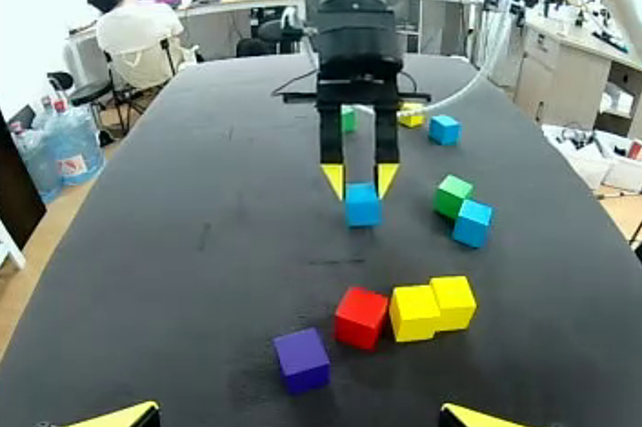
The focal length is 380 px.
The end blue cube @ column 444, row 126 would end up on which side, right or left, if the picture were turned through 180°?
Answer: left
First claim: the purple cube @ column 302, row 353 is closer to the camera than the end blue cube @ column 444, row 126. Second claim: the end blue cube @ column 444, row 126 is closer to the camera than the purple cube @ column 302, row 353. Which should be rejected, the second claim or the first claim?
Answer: the second claim
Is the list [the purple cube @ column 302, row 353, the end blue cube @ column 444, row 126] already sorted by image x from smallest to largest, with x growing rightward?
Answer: yes
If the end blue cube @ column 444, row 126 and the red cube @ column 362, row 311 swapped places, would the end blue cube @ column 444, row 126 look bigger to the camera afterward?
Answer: yes
